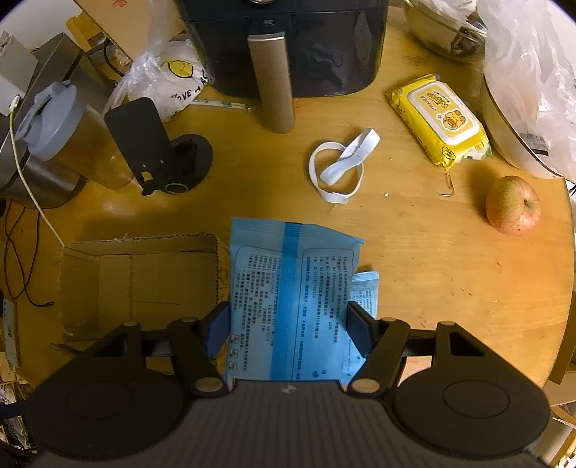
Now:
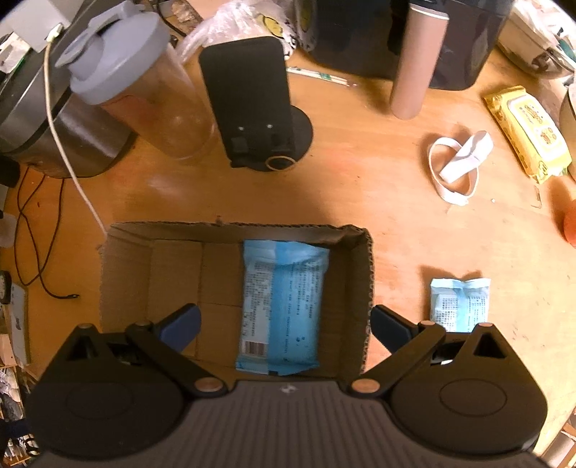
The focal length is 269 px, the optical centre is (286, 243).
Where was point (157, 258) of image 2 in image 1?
[104, 268]
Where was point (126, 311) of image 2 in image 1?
[81, 309]
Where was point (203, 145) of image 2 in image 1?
[131, 177]
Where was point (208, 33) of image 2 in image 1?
[128, 85]
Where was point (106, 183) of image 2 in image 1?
[69, 211]
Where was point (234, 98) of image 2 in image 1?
[132, 144]
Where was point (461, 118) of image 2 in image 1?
[356, 119]
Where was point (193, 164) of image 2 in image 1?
[127, 193]
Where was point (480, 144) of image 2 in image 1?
[365, 141]
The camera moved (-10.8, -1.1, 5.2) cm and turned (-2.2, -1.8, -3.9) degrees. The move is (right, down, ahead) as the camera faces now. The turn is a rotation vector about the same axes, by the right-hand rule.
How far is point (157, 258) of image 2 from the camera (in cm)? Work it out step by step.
In image 1: (104, 268)
Lens distortion: too large to triangulate
Depth by eye ≈ 27.2 cm
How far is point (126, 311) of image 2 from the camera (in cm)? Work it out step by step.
In image 1: (81, 309)
Lens distortion: too large to triangulate
Depth by eye ≈ 23.4 cm
